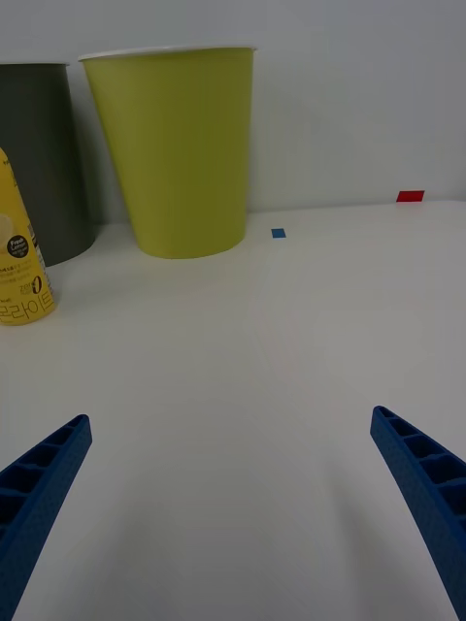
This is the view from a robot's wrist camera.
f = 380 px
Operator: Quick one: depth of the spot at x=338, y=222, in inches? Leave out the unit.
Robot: 23
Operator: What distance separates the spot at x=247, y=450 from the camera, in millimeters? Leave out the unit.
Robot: 242
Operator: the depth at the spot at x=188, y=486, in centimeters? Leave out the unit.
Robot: 22
